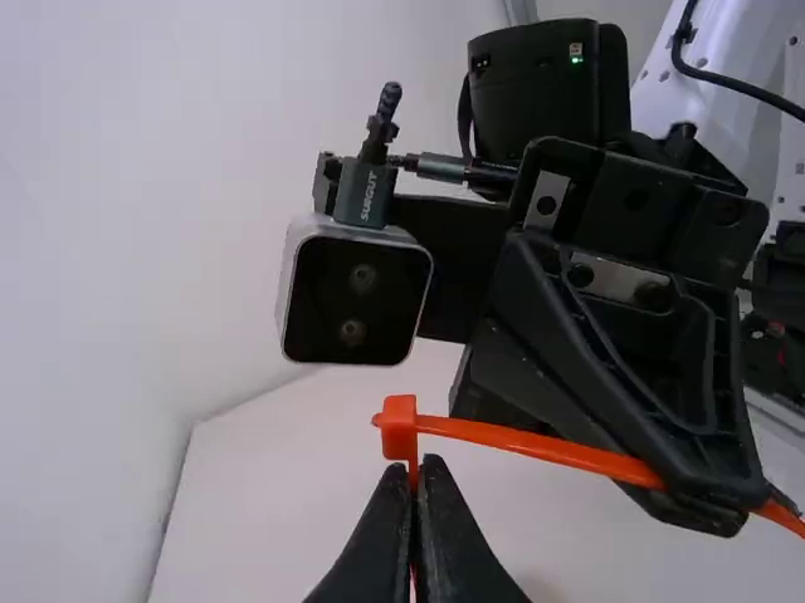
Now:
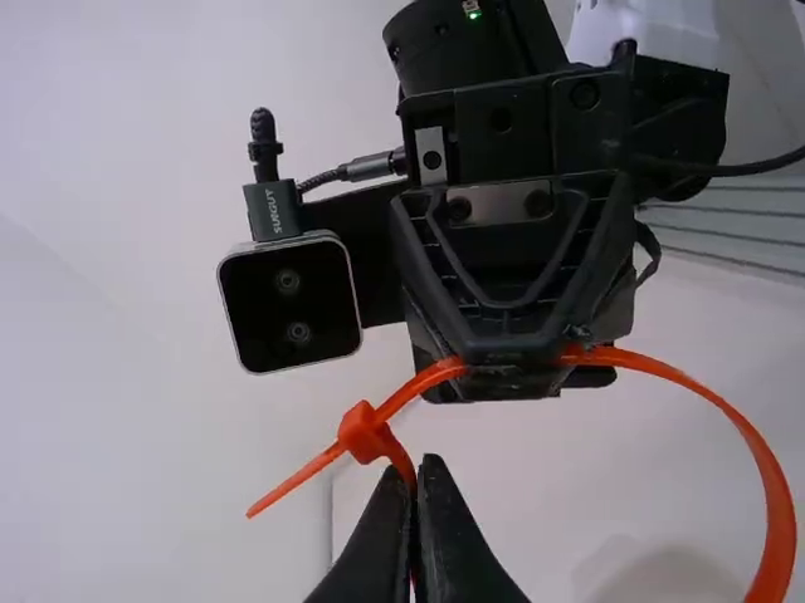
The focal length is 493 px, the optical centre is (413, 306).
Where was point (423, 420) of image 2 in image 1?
[309, 395]
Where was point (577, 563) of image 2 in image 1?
hidden
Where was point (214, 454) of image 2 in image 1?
[76, 365]
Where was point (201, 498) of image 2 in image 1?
[49, 409]
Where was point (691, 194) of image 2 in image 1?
moved
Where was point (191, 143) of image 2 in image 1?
[164, 27]
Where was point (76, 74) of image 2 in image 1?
out of view
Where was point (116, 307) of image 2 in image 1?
[6, 167]
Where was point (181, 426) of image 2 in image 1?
[48, 324]
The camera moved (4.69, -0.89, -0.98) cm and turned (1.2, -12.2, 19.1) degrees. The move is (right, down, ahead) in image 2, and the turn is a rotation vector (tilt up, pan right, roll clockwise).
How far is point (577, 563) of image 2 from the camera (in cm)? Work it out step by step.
In image 1: hidden, so can't triangulate
Depth ~ 44.4 cm
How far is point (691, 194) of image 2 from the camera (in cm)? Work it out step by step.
In image 1: it moved, so can't triangulate
Depth ~ 24.3 cm
